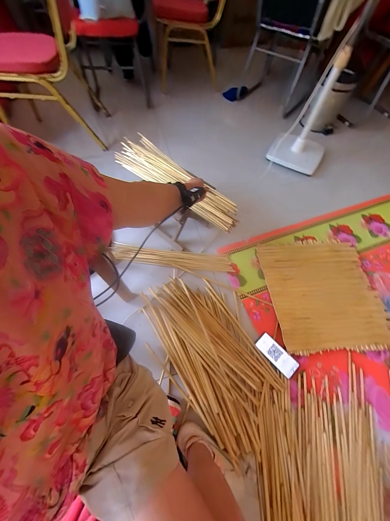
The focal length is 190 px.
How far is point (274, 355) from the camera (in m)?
0.733
